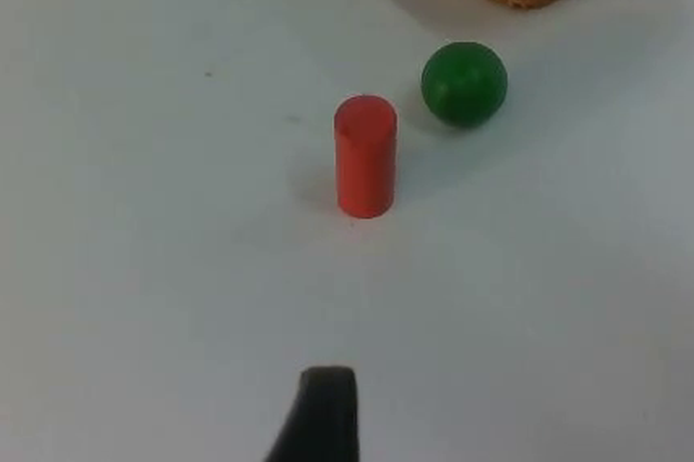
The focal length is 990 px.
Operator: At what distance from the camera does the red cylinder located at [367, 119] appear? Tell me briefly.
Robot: Looking through the camera, the red cylinder located at [367, 119] is about 18.0 in away.
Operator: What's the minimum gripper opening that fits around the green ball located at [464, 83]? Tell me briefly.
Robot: Edge to edge, the green ball located at [464, 83] spans 1.7 in.
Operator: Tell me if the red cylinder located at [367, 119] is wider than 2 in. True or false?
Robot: false
